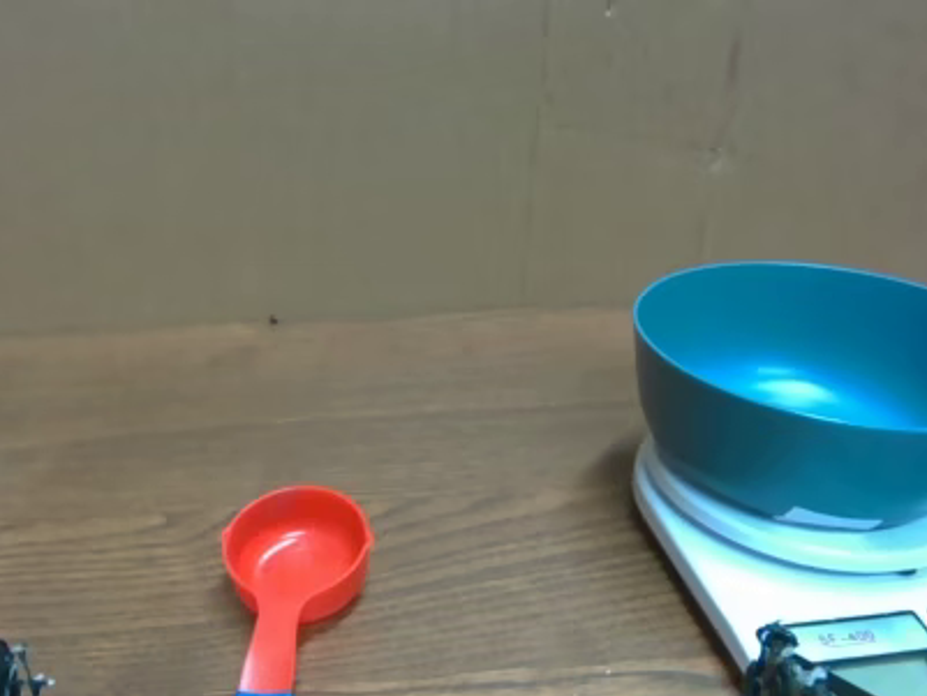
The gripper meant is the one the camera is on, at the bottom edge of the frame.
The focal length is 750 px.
### how far in front of the tool tip is the blue bowl at pixel (x=847, y=391), along the approach
Approx. 11.4 inches

### If the end effector travels 2.7 inches straight along where it's pointed, does it stop short of the scale at pixel (x=925, y=604)?
Yes

### Relative to where the hand is now, is the scale at pixel (x=925, y=604) left or right?
Right

### Sideways, where's the blue bowl at pixel (x=847, y=391) compared to the fingertips?
Right by 9.4 inches

